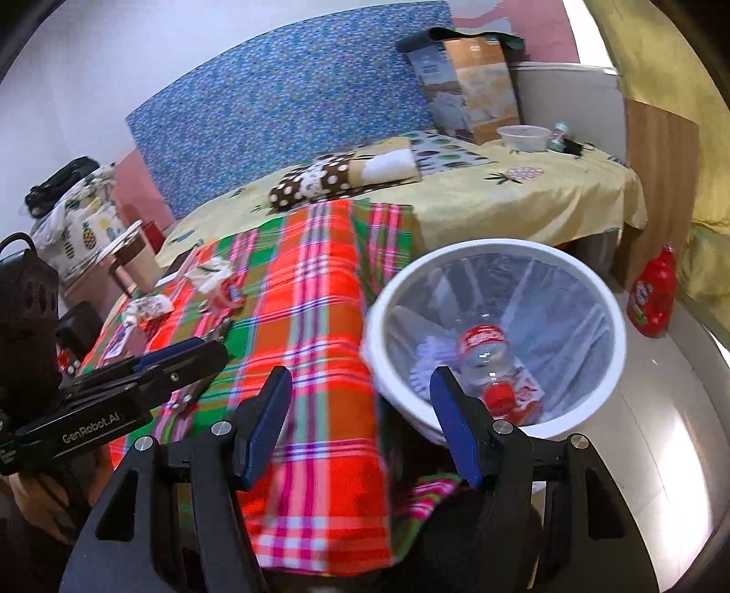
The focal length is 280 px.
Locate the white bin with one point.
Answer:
(612, 315)

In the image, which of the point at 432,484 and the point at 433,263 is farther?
the point at 433,263

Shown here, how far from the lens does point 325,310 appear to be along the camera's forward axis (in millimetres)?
287

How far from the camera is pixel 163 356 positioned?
0.160 meters

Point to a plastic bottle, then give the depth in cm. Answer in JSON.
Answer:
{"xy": [484, 361], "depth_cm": 25.1}

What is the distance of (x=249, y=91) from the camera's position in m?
1.064

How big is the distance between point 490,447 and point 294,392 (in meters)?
0.177

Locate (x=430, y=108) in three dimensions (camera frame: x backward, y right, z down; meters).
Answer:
(-1.151, 0.377, -0.996)

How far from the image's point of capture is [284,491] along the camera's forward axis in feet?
0.504

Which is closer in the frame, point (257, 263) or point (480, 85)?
point (257, 263)

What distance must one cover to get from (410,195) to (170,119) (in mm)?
1446

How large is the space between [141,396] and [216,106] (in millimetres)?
1601

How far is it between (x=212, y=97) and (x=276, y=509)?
167.6cm

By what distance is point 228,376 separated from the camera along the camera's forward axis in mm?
251

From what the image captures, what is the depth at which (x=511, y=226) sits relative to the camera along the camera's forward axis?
23.13 inches

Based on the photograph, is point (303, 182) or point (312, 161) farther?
point (312, 161)

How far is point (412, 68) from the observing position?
3.474 ft

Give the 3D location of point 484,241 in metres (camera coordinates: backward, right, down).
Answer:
(-0.303, 0.150, -0.073)

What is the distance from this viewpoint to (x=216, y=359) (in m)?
0.149
